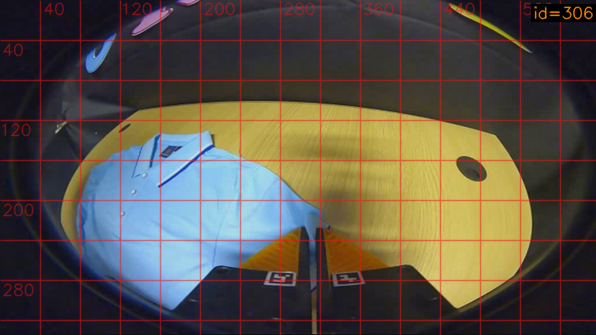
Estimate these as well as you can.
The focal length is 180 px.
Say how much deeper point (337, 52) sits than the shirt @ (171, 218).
5.5 centimetres

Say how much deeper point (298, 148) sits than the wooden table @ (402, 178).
4.3 centimetres

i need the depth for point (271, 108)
31.2 centimetres

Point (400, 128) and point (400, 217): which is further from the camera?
point (400, 128)

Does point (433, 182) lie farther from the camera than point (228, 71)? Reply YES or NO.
NO

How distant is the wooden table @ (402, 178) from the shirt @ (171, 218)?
29.2 centimetres

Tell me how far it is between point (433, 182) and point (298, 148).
20.0 centimetres

